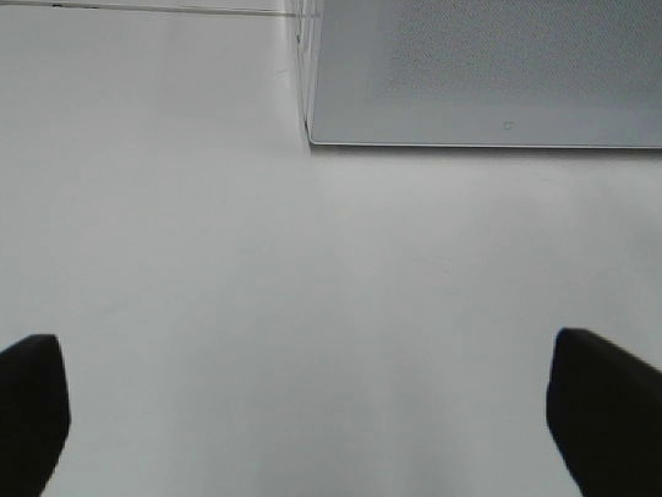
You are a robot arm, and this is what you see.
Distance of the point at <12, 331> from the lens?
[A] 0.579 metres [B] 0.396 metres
B
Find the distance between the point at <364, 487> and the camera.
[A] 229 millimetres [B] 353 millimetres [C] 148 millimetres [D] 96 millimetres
B
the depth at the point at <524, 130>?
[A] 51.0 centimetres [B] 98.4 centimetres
A
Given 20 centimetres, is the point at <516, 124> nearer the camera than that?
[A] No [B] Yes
A
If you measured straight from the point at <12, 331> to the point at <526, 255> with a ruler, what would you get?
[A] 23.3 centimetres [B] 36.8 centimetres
B
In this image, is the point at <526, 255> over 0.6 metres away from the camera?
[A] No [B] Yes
A
